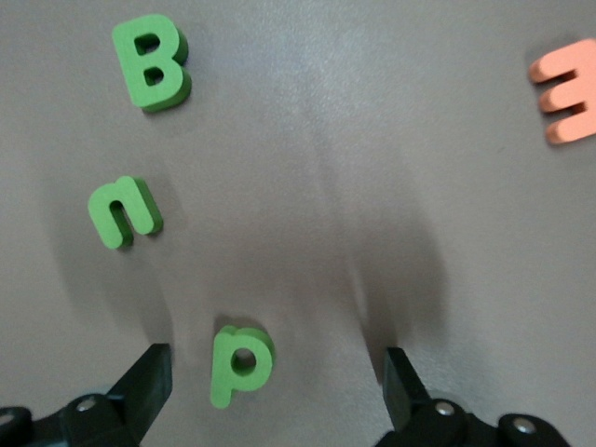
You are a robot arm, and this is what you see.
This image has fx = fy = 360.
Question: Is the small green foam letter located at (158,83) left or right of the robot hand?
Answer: For the small green foam letter located at (158,83), it's left.

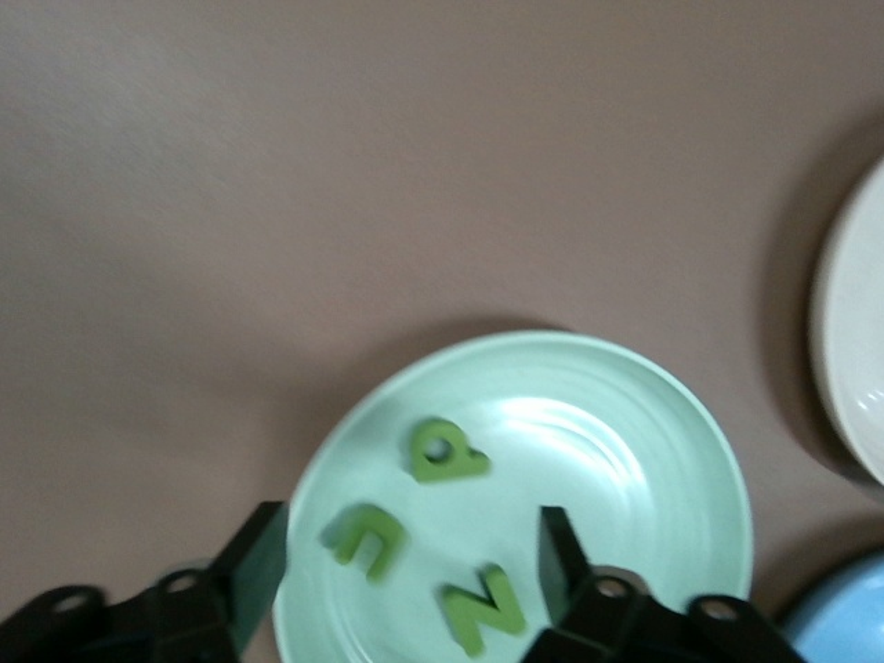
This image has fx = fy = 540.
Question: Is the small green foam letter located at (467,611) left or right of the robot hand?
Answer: For the small green foam letter located at (467,611), it's right.

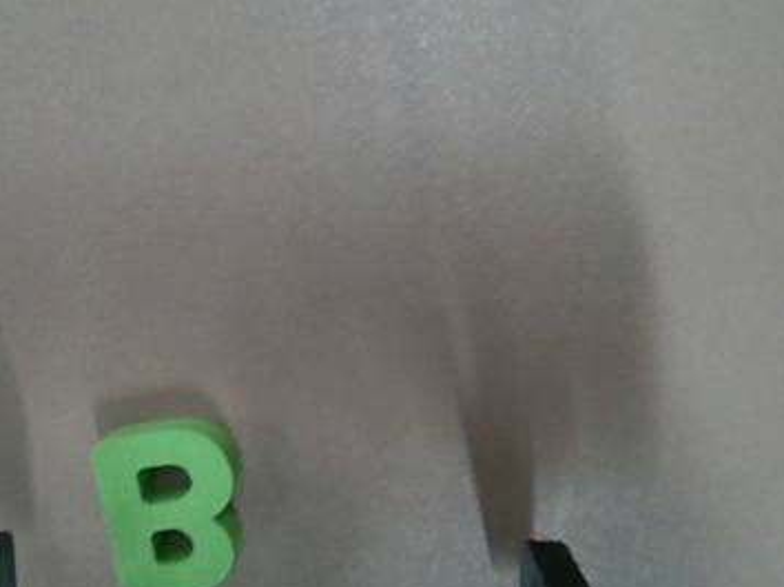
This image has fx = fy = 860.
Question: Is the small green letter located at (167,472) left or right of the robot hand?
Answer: For the small green letter located at (167,472), it's left.

